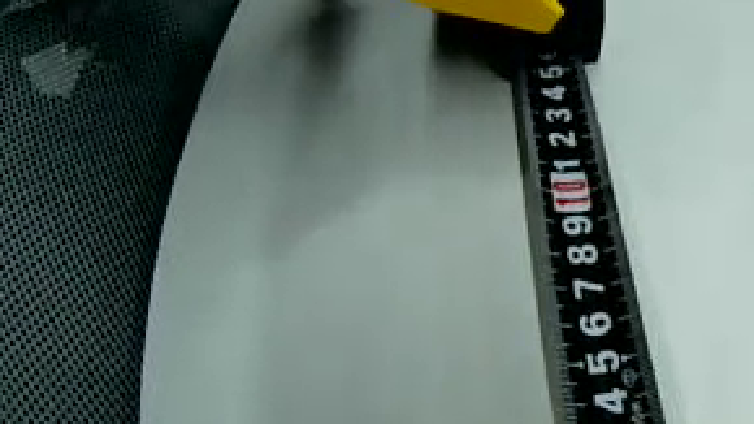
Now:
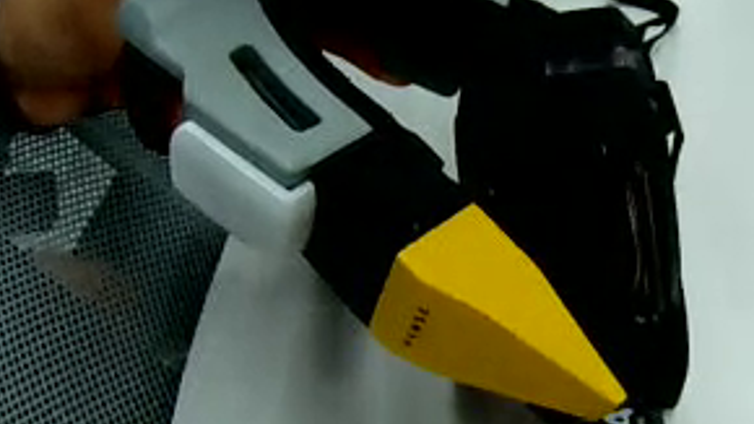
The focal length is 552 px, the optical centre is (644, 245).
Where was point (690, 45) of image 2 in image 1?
out of view
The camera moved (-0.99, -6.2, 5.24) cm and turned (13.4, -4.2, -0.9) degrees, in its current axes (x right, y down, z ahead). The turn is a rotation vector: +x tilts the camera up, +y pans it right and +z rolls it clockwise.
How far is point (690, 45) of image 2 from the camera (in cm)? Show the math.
In image 1: out of view, so can't triangulate
Depth ≈ 24.9 cm
